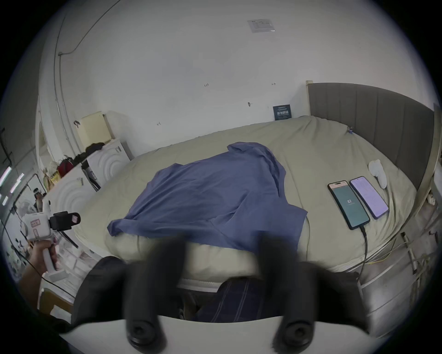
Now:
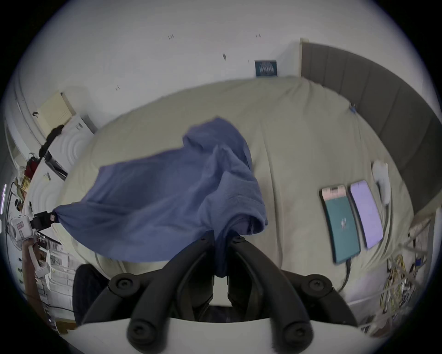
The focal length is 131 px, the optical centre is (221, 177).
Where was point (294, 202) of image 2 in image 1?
[310, 192]
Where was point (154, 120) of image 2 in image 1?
[197, 152]
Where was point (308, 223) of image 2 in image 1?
[323, 203]
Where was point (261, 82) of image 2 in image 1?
[279, 124]
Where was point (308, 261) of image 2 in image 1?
[329, 227]
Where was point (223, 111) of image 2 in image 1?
hidden
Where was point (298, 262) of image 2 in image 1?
[322, 227]
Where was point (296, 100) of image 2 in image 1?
[307, 134]
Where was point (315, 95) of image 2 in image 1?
[321, 127]
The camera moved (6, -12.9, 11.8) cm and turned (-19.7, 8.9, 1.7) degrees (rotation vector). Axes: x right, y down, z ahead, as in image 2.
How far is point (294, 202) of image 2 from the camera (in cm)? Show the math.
In image 1: (310, 192)
Lens distortion: too large to triangulate
Depth ≈ 23.3 cm
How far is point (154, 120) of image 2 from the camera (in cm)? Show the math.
In image 1: (197, 152)
Lens distortion: too large to triangulate
Depth ≈ 57.0 cm
